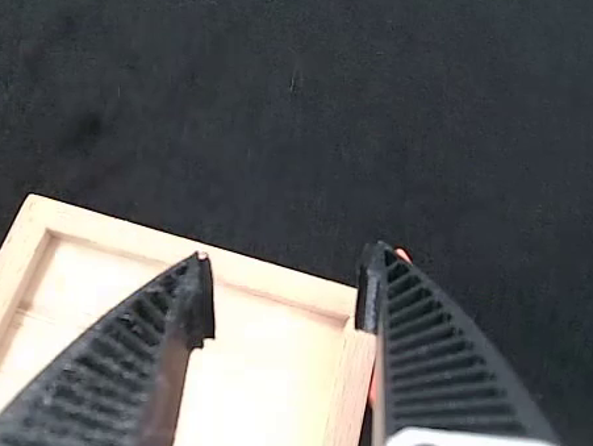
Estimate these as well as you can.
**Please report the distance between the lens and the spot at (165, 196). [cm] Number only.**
20.1

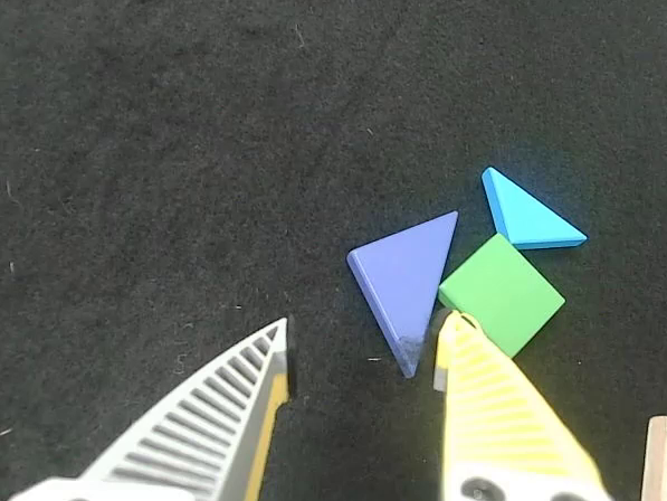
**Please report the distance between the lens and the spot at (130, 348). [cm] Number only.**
16.3

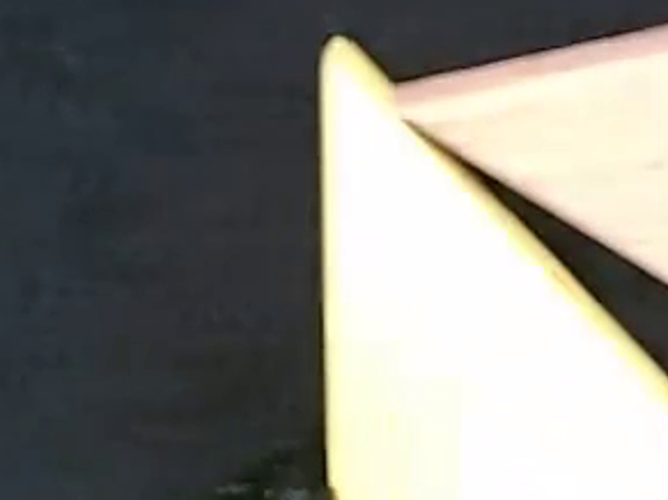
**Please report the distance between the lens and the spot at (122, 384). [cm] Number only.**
11.2

